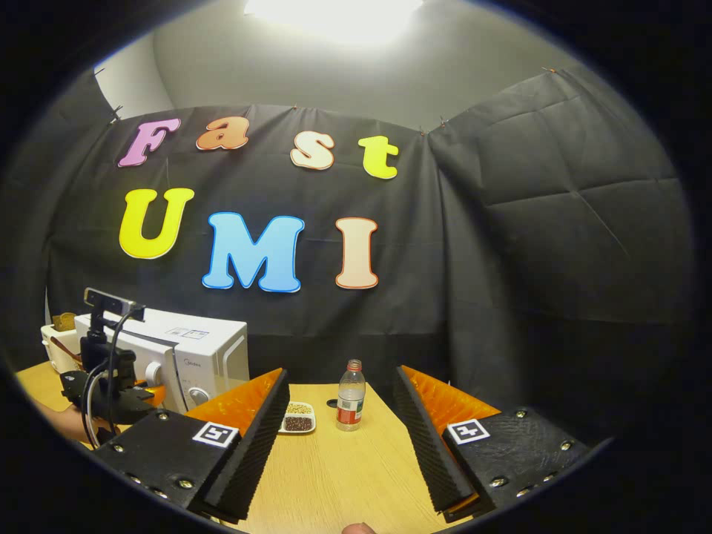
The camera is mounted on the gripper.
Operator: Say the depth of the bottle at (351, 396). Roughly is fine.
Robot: 0.45m
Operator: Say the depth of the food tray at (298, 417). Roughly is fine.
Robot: 0.46m
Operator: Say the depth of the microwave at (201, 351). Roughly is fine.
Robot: 0.33m
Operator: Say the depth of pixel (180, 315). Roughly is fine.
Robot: 0.54m
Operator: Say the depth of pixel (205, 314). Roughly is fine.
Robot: 0.70m
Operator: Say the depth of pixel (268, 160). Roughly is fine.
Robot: 0.84m
